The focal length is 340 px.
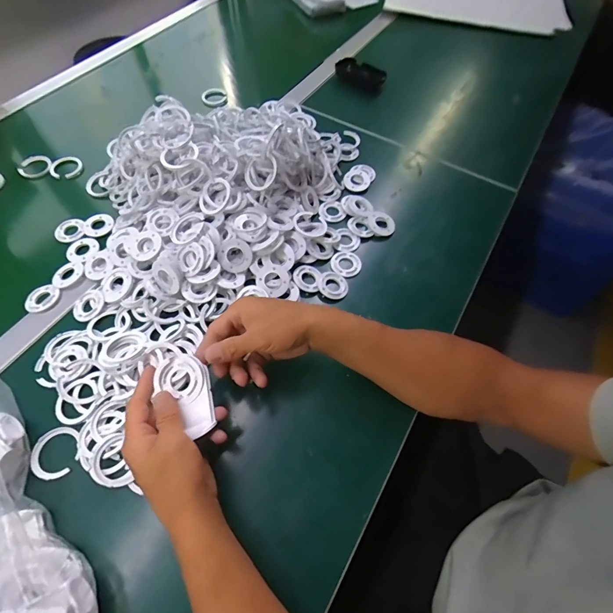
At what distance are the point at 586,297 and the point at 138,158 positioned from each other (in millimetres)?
1552

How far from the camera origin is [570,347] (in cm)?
152.7

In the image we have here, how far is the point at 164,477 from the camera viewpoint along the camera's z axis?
0.29 metres

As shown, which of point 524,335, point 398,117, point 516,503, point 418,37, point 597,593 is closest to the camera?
point 597,593

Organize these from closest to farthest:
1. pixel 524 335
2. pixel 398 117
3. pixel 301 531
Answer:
1. pixel 301 531
2. pixel 398 117
3. pixel 524 335

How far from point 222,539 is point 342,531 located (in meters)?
0.13

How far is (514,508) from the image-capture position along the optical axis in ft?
1.37

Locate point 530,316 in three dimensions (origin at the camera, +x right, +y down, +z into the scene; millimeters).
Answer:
(985, 45, 1500)

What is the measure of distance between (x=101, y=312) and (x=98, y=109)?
575mm

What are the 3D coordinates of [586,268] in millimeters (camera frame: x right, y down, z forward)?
(961, -130, 1170)

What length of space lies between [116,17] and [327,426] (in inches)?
97.32

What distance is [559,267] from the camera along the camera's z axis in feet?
3.98

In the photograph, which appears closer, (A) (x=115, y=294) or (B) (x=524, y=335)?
(A) (x=115, y=294)

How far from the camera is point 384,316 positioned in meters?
0.46

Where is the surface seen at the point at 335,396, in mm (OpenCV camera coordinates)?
(35, 110, 418)

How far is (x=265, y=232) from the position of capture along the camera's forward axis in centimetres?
46.5

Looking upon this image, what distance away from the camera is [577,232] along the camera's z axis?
1076mm

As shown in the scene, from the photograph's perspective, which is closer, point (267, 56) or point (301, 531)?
point (301, 531)

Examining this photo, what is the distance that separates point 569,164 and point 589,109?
195mm

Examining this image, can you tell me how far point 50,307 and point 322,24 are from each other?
1.05 metres

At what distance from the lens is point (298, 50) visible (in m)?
1.11

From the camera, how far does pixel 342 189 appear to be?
1.867 ft

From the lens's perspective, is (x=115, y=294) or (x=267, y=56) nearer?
(x=115, y=294)
